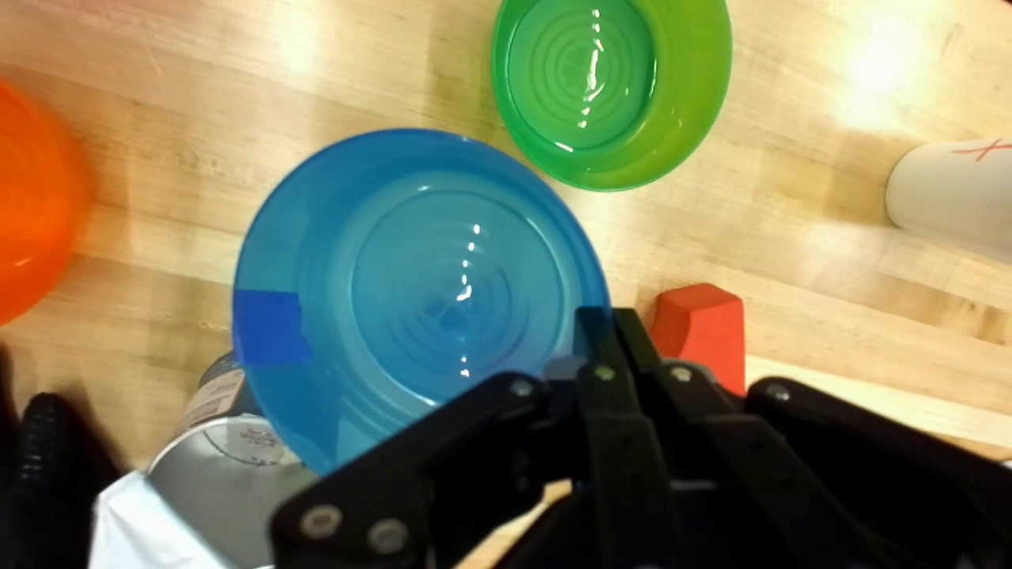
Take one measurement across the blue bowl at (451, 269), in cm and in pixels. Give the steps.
Real size ~ 11.3 cm
Edges: (235, 352), (562, 202)
Apparent size = sqrt((562 - 235)**2 + (352 - 202)**2) = 360 px
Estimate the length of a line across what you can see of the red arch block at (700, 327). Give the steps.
Real size ~ 5.8 cm
Edges: (654, 304), (745, 350)
Apparent size = sqrt((745 - 654)**2 + (350 - 304)**2) = 102 px
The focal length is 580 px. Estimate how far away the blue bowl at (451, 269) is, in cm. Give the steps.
Depth = focal length * real size / apparent size = 580 * 11.3 / 360 = 18.2 cm
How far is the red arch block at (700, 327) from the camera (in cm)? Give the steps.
Depth = focal length * real size / apparent size = 580 * 5.8 / 102 = 33.0 cm
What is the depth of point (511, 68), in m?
0.301
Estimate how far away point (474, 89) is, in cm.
30.3
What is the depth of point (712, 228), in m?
0.359
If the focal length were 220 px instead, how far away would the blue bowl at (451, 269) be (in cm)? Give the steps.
Depth = focal length * real size / apparent size = 220 * 11.3 / 360 = 6.9 cm
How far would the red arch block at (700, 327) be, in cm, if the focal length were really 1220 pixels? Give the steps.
Depth = focal length * real size / apparent size = 1220 * 5.8 / 102 = 69.4 cm
